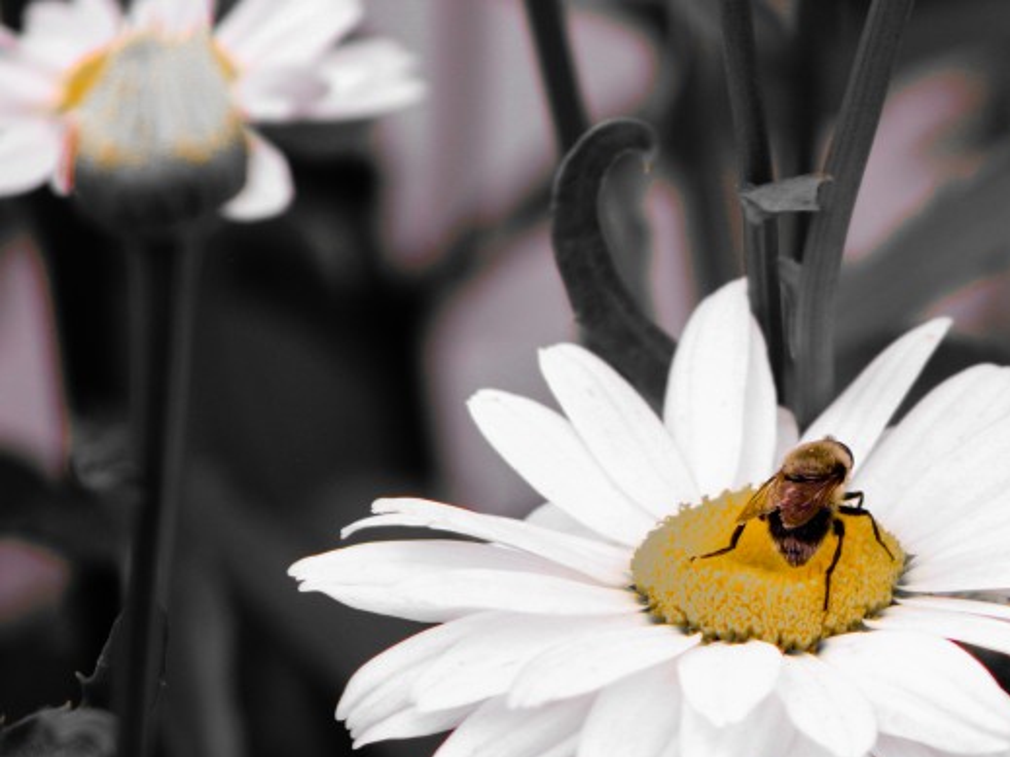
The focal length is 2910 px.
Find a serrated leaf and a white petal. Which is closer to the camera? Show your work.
Serrated leaf: pixel (596, 259), depth: about 26.6 cm
White petal: pixel (452, 582), depth: about 23.0 cm
Compare the depths: 23.0 < 26.6
Closer: white petal
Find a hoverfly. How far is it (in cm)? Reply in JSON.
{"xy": [806, 506], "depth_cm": 24.9}
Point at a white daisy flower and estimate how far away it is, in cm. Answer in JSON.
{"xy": [757, 625], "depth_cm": 24.1}
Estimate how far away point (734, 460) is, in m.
0.263
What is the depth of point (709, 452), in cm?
26.4
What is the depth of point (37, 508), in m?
0.348
